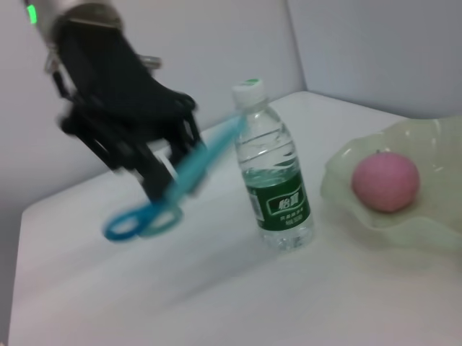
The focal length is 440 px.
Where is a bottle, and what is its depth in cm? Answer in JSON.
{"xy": [265, 147], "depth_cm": 41.2}
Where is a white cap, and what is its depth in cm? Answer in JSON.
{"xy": [249, 94], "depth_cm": 39.4}
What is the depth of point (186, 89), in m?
0.845
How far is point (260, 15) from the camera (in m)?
0.846
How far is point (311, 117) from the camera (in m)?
0.778
